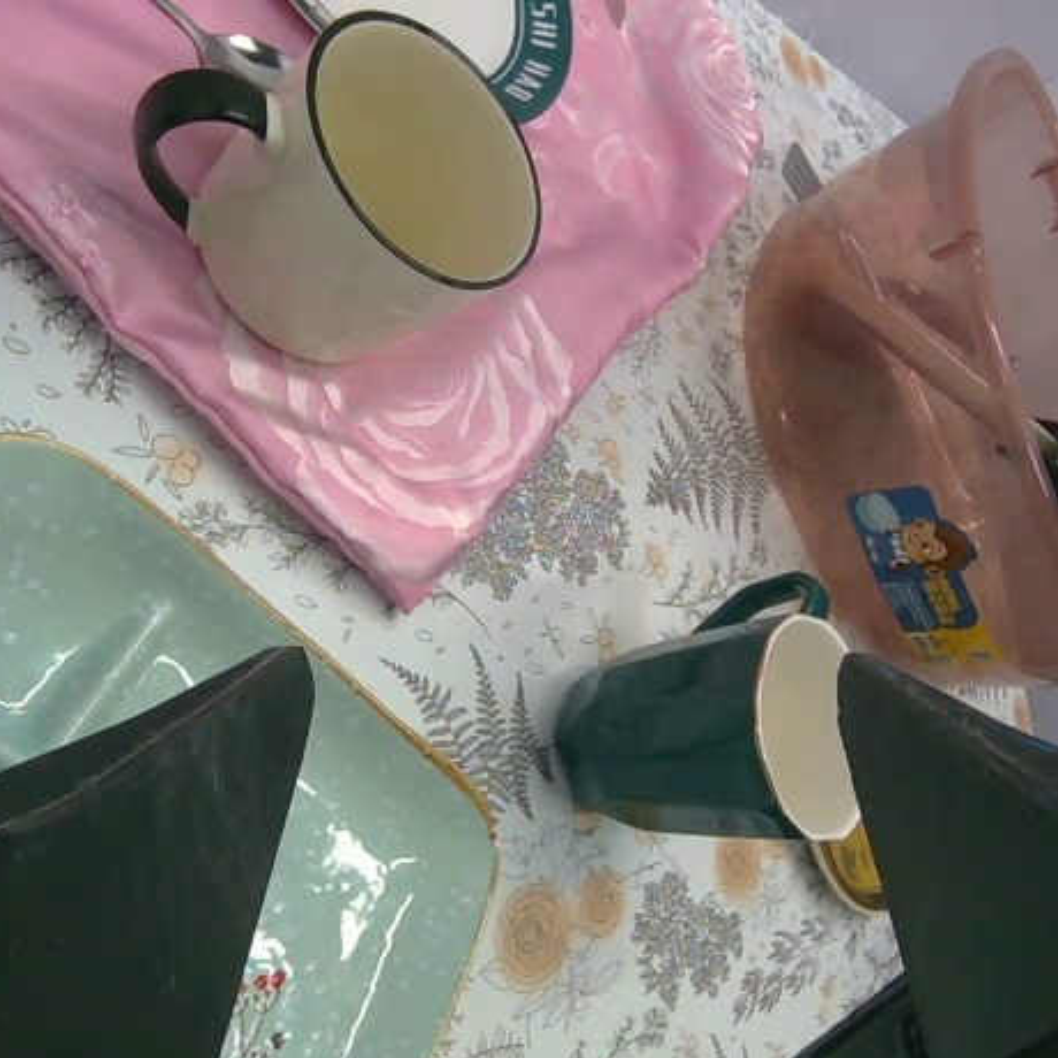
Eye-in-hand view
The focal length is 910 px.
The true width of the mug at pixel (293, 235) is 111 mm.
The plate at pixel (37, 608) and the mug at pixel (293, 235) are 128 mm apart.
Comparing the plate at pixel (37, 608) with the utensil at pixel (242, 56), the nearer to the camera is the plate.
